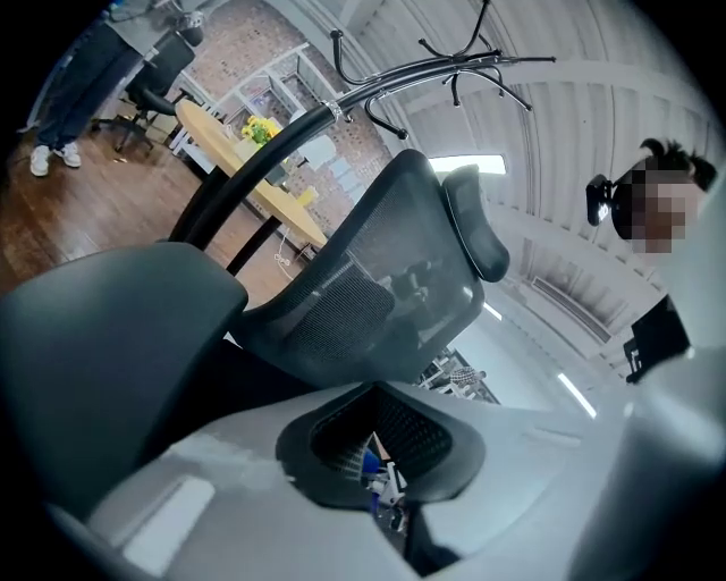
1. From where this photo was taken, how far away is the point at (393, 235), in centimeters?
30.8 cm
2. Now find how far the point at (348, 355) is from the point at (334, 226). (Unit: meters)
2.615 m
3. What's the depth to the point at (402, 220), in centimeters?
30.8 cm
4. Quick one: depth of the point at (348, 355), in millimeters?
348 mm
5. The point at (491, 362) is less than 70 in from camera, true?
no
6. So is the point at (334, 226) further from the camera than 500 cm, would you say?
no
